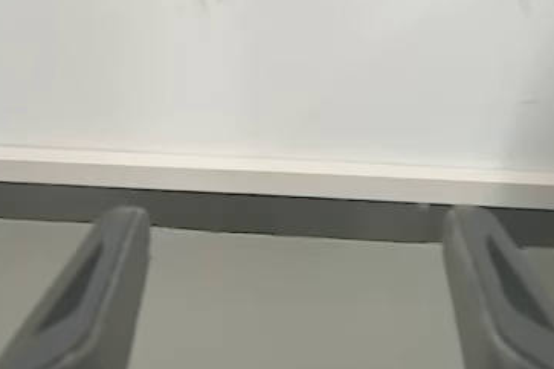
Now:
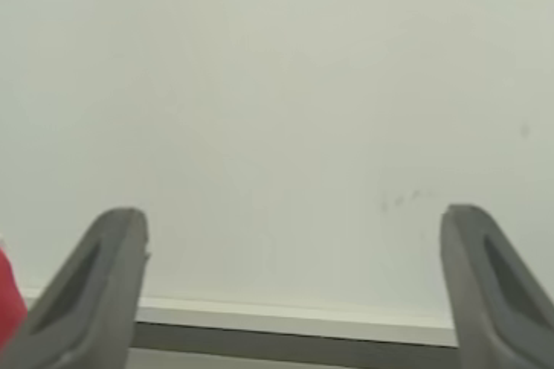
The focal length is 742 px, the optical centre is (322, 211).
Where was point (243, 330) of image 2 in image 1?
[11, 183]
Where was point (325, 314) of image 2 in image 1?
[124, 160]
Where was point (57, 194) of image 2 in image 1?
out of view
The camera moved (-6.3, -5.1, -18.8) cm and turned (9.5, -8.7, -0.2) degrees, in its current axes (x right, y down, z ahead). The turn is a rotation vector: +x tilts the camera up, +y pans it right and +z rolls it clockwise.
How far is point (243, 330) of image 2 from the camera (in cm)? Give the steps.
Same point in image 1: (11, 183)
Lens distortion: small
Corrected for the turn = (11, 183) rotated by (-9.5, 8.7, 0.2) degrees = (135, 304)
Parallax in x = 135 - 243 = -108 px
Pixels from centre = 135 - 322 = -187 px
Depth = (focal length * move right - pixels from centre * move ahead) / parallax = (742 * (-6.3) - (-187) * (-18.8)) / (-108) = (-4674.6 - 3515.6) / (-108) = -8190.2 / (-108) = 75.8 cm
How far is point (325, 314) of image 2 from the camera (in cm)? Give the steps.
Same point in image 1: (124, 160)
Lens distortion: small
Corrected for the turn = (124, 160) rotated by (-9.5, 8.7, 0.2) degrees = (241, 283)
Parallax in x = 241 - 325 = -84 px
Pixels from centre = 241 - 322 = -81 px
Depth = (focal length * move right - pixels from centre * move ahead) / parallax = (742 * (-6.3) - (-81) * (-18.8)) / (-84) = (-4674.6 - 1522.8) / (-84) = -6197.4 / (-84) = 73.8 cm
